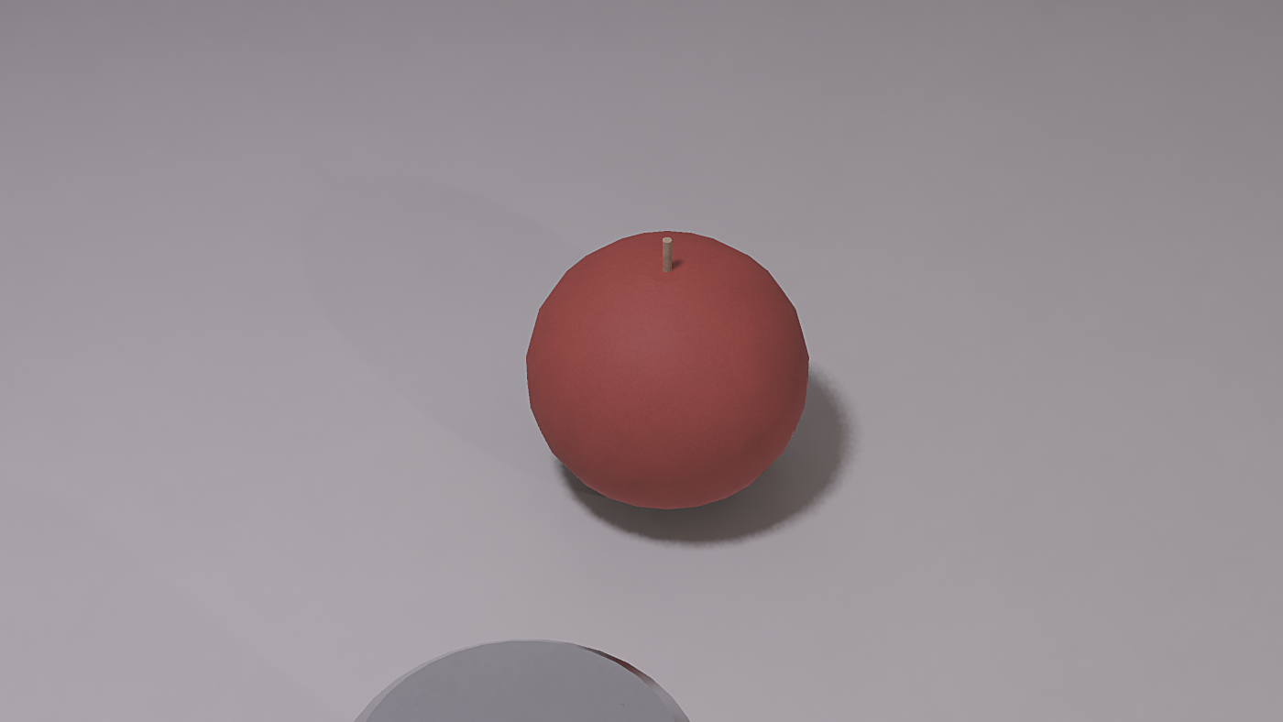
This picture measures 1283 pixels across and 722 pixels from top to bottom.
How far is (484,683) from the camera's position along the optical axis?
0.459 metres

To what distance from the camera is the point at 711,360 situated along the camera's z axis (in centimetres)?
60.2

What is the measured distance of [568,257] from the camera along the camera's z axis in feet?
2.412

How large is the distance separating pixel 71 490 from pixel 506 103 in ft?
0.736

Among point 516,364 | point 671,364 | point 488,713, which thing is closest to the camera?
point 488,713

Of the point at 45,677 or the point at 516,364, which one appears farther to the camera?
the point at 516,364

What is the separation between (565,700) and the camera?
0.456 meters

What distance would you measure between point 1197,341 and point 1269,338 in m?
0.023

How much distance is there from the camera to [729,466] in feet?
2.017

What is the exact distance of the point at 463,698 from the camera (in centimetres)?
45.6

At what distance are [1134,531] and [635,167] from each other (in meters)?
0.223

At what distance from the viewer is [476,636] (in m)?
0.614

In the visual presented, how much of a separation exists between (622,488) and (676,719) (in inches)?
6.78

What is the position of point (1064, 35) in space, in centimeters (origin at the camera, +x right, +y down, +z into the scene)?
(15.4, -11.9, 82.9)

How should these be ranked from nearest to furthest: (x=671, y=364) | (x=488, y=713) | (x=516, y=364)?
(x=488, y=713), (x=671, y=364), (x=516, y=364)

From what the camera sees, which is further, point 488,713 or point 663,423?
point 663,423

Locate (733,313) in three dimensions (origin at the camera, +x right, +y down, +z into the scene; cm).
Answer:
(2.5, -1.3, 60.9)

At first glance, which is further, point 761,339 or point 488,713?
point 761,339

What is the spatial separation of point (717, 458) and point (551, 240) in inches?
6.10

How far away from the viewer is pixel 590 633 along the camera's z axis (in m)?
0.615

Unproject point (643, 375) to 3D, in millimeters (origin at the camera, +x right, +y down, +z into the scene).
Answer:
(1, 4, 601)

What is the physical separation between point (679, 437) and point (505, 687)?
158 mm

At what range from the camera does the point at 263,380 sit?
27.26 inches
